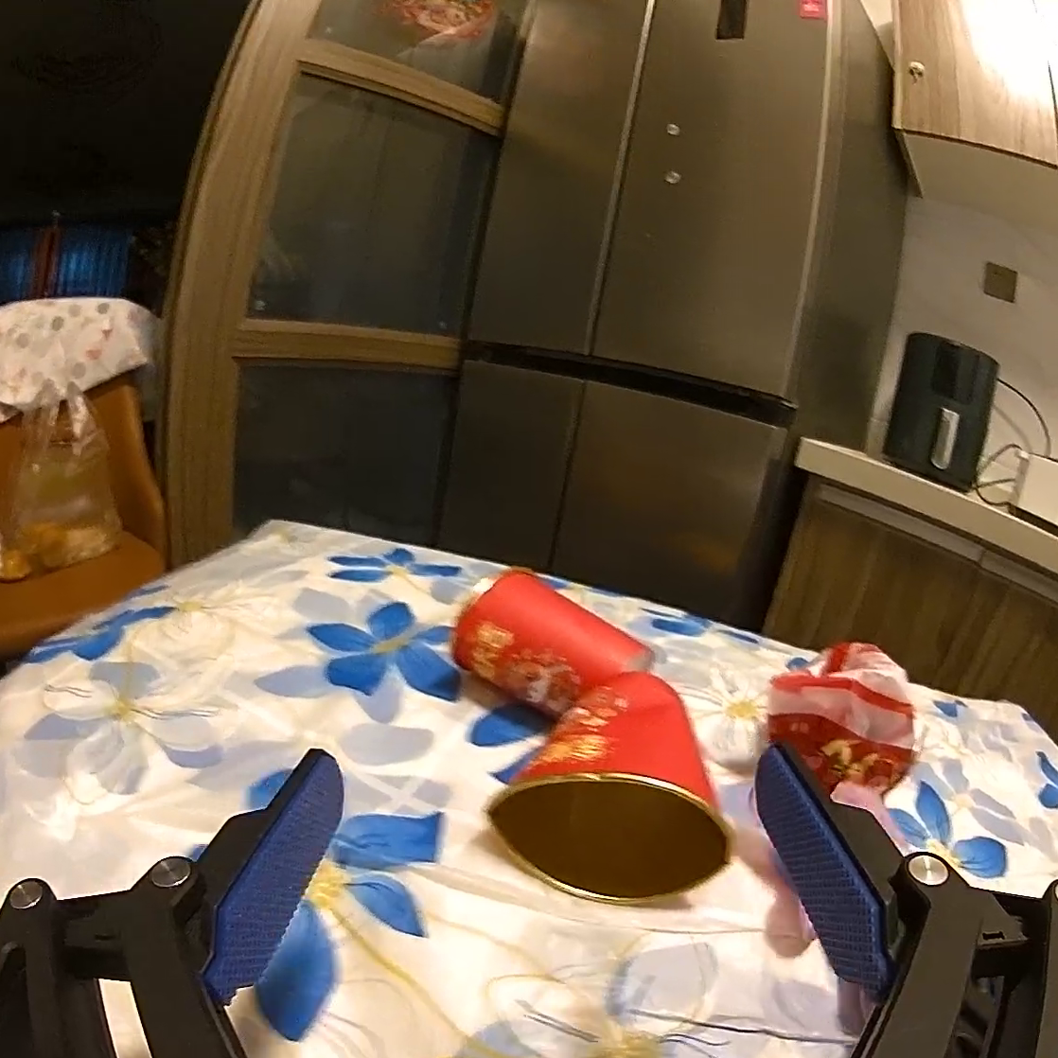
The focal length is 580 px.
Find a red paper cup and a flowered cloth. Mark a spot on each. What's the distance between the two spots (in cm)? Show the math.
Red paper cup: pixel (521, 638), depth ≈ 27.7 cm
Flowered cloth: pixel (474, 1044), depth ≈ 12.7 cm
Offset across the image ≈ 10.8 cm
Depth offset = 27.7 − 12.7 = 15.0 cm
Straight-line distance = √(offset across the image² + depth offset²) = √(10.8² + 15.0²) = 18.5 cm
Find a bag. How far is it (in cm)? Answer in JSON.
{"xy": [842, 711], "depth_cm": 23.9}
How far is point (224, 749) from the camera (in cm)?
21.1
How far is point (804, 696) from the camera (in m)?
0.25
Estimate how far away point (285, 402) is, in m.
0.97
